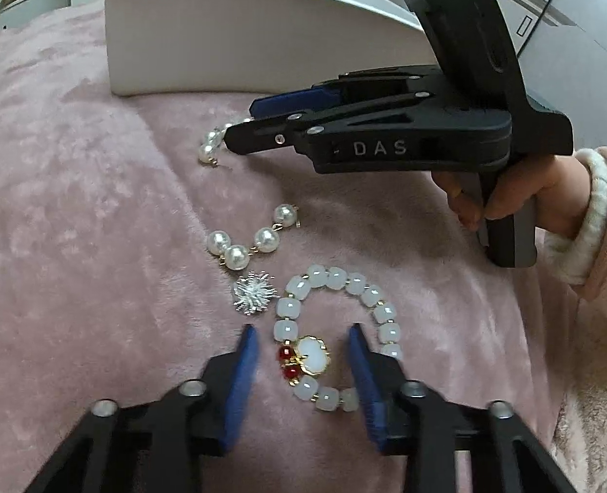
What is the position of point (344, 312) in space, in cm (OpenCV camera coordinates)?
(1.9, 3.0, 13.6)

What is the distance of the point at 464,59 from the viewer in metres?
0.09

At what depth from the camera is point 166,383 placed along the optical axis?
0.291ft

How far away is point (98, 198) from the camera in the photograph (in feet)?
0.39

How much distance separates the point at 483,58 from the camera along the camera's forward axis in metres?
0.08

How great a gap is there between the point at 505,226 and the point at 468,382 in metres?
0.10

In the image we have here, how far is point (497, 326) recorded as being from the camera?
16.4cm

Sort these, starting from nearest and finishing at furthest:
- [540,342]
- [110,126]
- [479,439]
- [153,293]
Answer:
[479,439] → [153,293] → [110,126] → [540,342]

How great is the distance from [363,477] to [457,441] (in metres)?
0.06

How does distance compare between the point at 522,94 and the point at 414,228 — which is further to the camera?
the point at 414,228

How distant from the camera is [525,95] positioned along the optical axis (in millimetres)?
83

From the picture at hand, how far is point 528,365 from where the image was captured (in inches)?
6.14

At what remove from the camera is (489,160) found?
91 millimetres

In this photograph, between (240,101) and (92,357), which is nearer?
(92,357)

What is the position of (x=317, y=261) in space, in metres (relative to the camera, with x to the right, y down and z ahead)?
(0.007, 0.007, 0.145)

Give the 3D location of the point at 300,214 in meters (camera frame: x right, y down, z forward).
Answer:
(-0.002, -0.017, 0.158)

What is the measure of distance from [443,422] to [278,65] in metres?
0.24

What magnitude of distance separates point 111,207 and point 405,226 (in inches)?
6.51

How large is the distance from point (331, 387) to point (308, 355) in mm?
17

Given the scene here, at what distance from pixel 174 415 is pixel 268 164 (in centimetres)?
14.1

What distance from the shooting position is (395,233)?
0.17 m

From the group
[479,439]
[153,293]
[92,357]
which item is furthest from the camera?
[153,293]

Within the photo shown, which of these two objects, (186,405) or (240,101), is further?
(240,101)
